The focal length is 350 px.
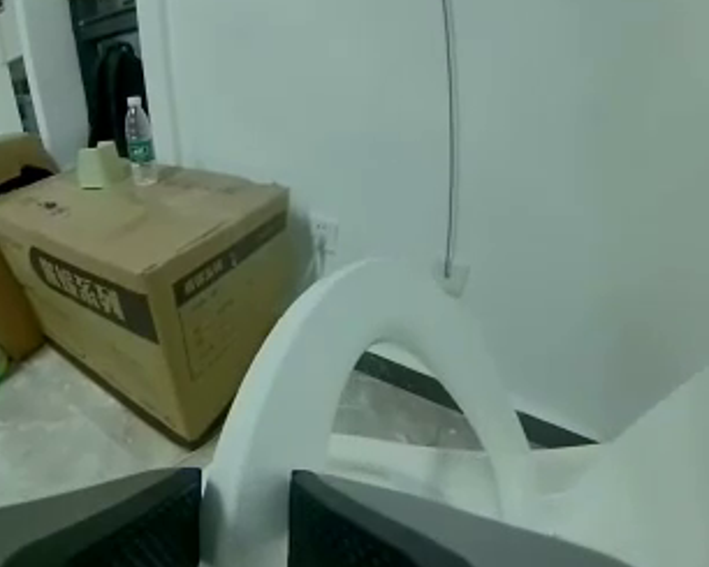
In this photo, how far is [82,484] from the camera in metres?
0.603

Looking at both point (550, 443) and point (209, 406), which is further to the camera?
point (550, 443)

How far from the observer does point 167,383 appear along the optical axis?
23.98 inches

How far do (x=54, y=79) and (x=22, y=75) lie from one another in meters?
0.828

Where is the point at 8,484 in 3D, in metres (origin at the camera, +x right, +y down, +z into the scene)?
(-0.837, 0.518, 0.520)

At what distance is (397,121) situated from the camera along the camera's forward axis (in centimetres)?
76.4

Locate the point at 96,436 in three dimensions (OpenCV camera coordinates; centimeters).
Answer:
(-67.4, 41.8, 72.2)

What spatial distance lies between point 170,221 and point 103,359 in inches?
17.81

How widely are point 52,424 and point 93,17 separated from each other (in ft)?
5.876

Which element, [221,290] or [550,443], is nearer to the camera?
[221,290]

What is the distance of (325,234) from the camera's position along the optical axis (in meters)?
0.970

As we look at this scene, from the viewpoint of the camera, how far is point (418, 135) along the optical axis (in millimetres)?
763

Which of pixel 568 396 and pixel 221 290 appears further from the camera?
pixel 568 396

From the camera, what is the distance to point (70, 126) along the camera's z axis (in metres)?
1.280

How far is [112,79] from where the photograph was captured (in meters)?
1.058

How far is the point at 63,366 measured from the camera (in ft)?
2.895

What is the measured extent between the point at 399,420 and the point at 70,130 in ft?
6.257
